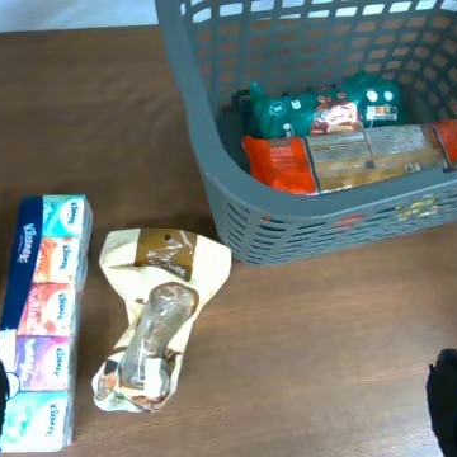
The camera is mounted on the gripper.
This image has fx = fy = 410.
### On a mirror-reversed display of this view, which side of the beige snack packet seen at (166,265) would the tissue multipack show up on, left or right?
right

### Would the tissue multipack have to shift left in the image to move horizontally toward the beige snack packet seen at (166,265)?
no

